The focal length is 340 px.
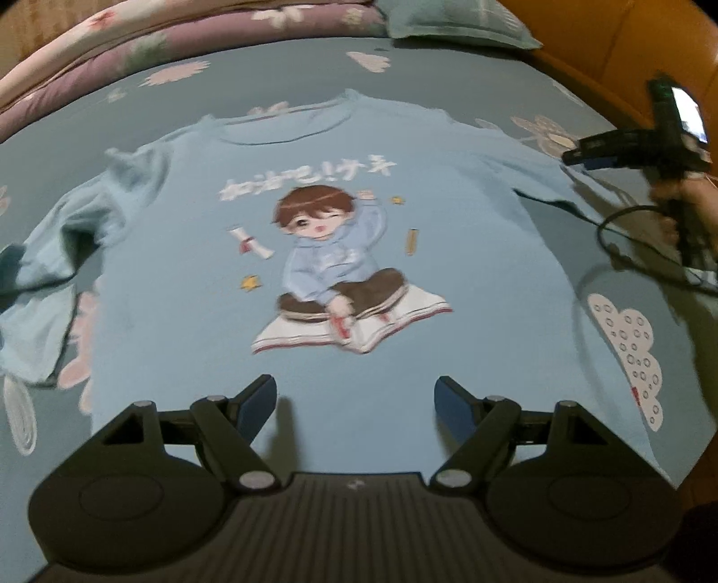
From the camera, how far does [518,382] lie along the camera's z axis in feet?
0.634

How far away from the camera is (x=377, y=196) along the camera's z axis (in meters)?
0.277

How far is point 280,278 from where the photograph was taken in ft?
0.739

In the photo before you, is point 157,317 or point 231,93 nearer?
point 157,317

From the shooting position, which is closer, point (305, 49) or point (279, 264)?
point (279, 264)

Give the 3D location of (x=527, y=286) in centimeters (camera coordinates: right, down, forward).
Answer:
(13.2, -1.3, 23.5)

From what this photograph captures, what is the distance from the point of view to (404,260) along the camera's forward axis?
0.785 ft

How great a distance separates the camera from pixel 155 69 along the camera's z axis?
0.523 metres

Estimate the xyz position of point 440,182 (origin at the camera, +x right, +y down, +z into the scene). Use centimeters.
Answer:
(7.9, -11.4, 29.5)

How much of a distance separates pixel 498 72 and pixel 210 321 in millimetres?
753

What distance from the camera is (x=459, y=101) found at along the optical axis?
1.402ft

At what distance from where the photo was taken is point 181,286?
217 mm

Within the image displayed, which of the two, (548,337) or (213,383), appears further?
(548,337)

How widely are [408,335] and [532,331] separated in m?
0.093

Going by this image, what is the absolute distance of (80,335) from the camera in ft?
0.614

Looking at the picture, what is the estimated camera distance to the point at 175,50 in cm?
53.0

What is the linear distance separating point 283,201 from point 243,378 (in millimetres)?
156

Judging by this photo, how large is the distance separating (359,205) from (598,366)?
0.232 metres

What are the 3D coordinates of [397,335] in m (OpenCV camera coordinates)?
(0.026, 0.020, 0.207)

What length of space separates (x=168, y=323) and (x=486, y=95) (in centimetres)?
57.3

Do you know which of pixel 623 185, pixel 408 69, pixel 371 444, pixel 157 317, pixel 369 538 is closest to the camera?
pixel 369 538

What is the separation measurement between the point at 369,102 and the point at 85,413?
0.445 metres

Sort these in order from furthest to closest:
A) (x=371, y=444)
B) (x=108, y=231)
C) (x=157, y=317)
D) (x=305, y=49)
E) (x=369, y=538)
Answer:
(x=305, y=49)
(x=108, y=231)
(x=157, y=317)
(x=371, y=444)
(x=369, y=538)
